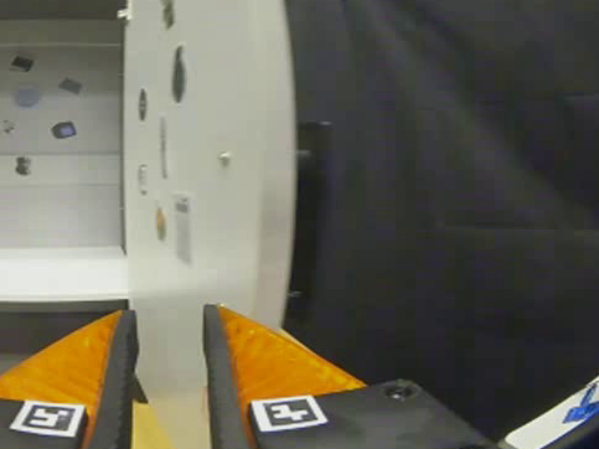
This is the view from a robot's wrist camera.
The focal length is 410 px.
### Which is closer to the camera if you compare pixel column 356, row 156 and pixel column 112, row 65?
Pixel column 112, row 65, by the look of it.

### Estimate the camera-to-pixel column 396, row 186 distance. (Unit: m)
The camera is 1.21 m from pixel column 396, row 186.

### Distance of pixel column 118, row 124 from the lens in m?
I'd say 0.74 m.

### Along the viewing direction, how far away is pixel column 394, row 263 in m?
Roughly 1.23 m.

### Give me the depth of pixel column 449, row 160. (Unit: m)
I'd estimate 1.10 m.

